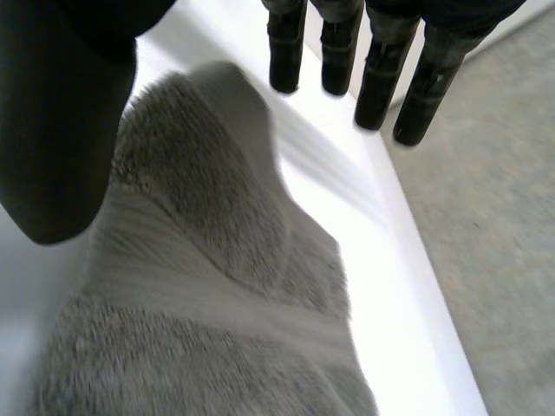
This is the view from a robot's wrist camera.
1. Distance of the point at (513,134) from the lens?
62.7 cm
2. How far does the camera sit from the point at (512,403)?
49.6 cm
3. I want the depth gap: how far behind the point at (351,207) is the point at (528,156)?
13.9 cm
